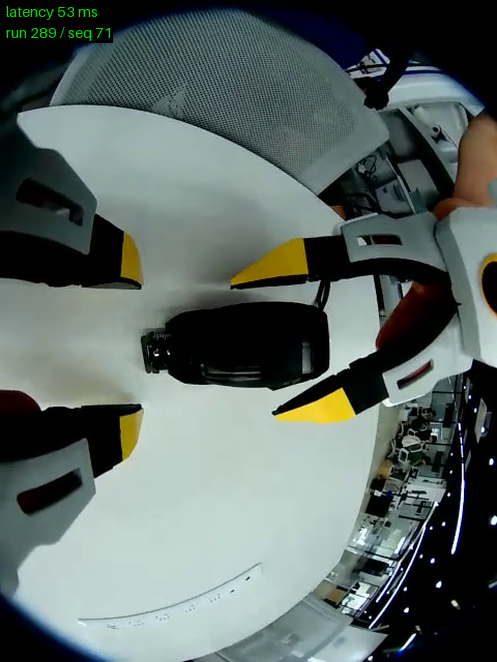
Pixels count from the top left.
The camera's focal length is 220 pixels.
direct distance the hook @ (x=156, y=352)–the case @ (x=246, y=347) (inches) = 2.2
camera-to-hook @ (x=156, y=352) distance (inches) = 4.9
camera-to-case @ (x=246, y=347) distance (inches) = 4.2
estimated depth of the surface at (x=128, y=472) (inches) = 4.6
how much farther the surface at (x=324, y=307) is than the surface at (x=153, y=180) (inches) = 5.8
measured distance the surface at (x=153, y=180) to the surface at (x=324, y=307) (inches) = 9.9
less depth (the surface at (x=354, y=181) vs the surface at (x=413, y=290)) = surface at (x=413, y=290)
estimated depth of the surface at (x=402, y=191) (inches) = 33.5
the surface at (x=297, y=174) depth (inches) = 11.0
